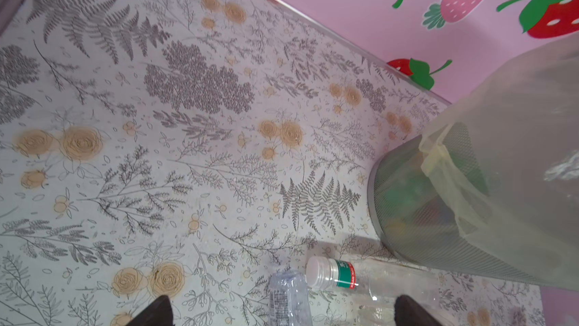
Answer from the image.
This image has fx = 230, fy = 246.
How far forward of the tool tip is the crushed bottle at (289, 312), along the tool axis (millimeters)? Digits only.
109
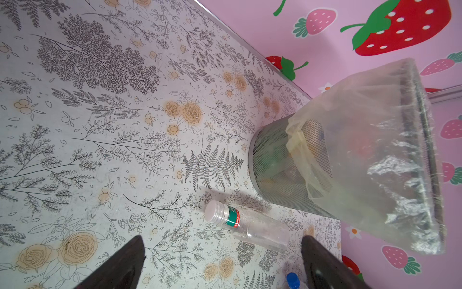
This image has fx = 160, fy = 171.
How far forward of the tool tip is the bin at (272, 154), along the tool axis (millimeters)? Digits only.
241
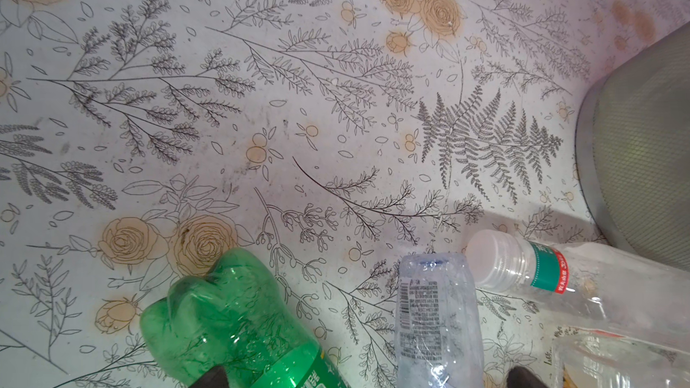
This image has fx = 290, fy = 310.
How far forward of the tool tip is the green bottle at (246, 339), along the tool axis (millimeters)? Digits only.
34
